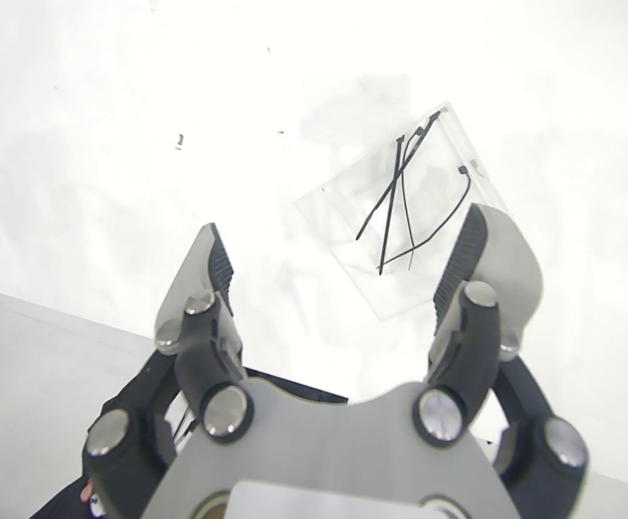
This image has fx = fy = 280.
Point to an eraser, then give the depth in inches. I can't answer that: there isn't an eraser in the photo.
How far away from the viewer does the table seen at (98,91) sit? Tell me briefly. 7.7 in from the camera.
